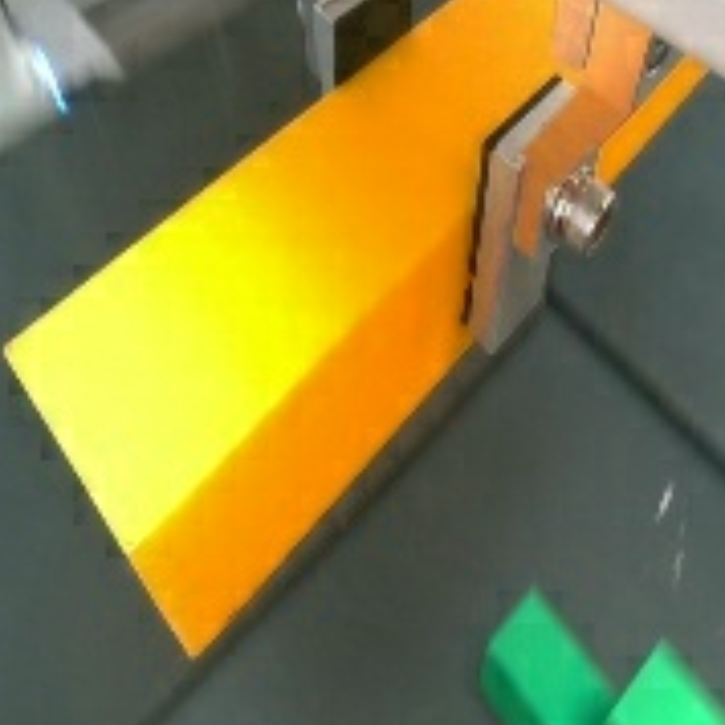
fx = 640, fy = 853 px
1. So how far is the spot at [674, 169] from the spot at [185, 564]?
A. 1140 mm
B. 652 mm
C. 373 mm
D. 1992 mm
C. 373 mm
2. Of the spot at [674, 169] and the spot at [103, 706], is the latter farther from the camera?
A. No
B. Yes
A. No
3. Quick one: depth of the spot at [234, 352]?
A. 108 mm
B. 43 mm
C. 68 mm
A. 108 mm
4. How far is the spot at [560, 617] from where the picture was taken?
A. 208 mm
B. 332 mm
C. 81 mm
D. 130 mm
B. 332 mm
5. i need the depth for the spot at [185, 564]
A. 104 mm
B. 52 mm
A. 104 mm
6. How far into the scene is the spot at [494, 274], counting from the camera?
A. 127 mm
B. 64 mm
C. 32 mm
A. 127 mm
7. Quick sanity check: the spot at [653, 625] more than 500 mm out from the camera?
A. No
B. Yes
A. No
